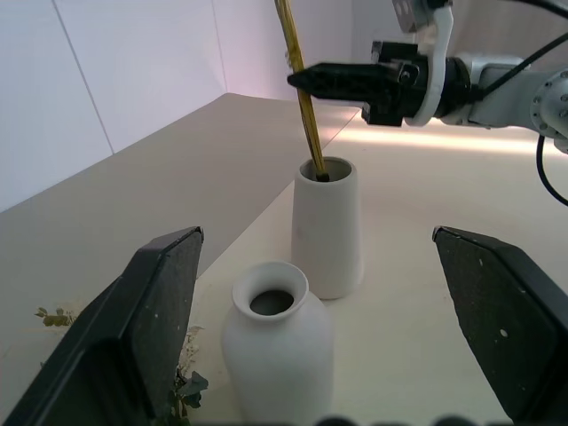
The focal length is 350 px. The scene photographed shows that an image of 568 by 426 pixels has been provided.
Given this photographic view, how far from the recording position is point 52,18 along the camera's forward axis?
567 millimetres

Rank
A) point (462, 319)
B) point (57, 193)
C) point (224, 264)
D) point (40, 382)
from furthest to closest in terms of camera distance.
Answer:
point (57, 193), point (224, 264), point (462, 319), point (40, 382)

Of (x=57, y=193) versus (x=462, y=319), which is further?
(x=57, y=193)

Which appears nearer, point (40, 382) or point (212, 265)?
point (40, 382)

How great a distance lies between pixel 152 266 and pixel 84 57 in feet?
2.337

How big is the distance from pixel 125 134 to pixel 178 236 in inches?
29.02

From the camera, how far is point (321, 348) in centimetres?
22.2

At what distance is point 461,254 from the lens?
8.9 cm

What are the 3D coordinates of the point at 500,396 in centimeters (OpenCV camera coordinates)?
(4.5, 3.8, 7.3)

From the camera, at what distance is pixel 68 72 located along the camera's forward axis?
0.607 m

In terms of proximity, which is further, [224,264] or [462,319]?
[224,264]

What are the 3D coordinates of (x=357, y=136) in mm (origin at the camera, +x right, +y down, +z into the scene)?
(146, -157, 698)

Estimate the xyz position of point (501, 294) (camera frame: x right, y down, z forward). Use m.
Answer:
(0.045, 0.016, 0.071)

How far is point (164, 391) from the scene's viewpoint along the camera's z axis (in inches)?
2.86

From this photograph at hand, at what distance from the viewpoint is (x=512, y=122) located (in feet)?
0.942

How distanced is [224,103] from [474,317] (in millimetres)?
890

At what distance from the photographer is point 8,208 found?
1.894 ft

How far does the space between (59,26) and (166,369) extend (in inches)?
27.84

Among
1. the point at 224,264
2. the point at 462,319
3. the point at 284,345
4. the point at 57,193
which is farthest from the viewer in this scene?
the point at 57,193

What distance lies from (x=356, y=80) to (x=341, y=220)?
4.95 inches

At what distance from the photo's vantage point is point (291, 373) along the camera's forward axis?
218 millimetres

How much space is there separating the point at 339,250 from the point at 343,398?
13.1 centimetres

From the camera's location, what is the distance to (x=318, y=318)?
0.742ft
